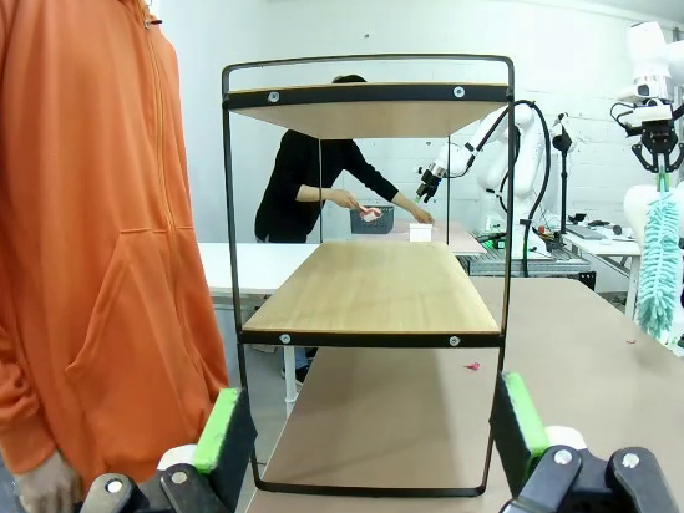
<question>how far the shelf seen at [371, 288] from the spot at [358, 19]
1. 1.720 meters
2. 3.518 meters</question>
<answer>2.</answer>
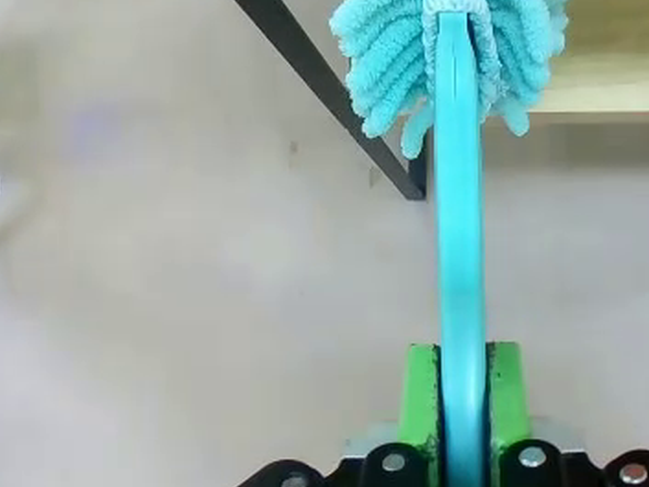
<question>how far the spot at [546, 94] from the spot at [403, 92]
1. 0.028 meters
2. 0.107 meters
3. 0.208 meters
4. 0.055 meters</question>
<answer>2.</answer>
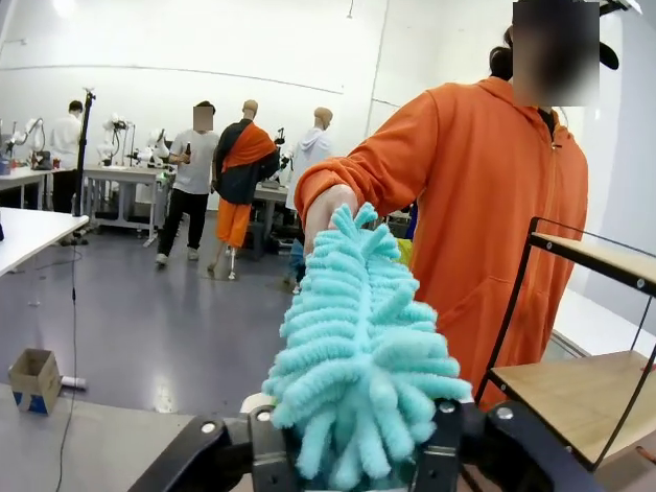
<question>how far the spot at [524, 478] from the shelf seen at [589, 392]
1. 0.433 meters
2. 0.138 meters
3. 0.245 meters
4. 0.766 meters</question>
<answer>1.</answer>
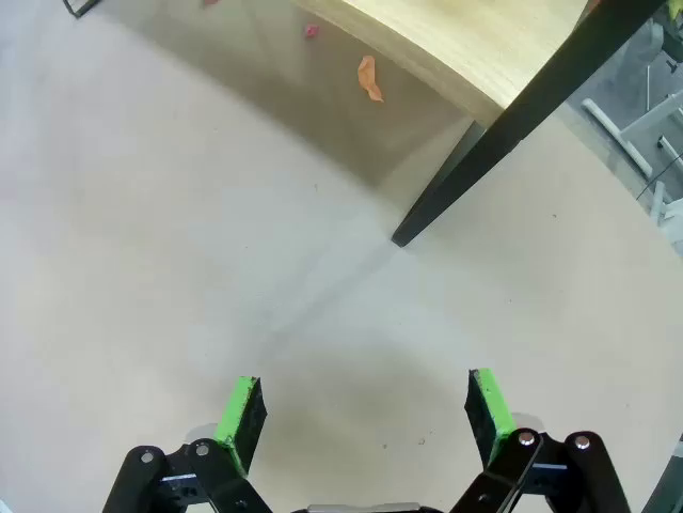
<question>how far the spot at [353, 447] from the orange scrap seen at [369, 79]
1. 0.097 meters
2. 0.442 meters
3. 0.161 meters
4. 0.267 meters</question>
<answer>4.</answer>
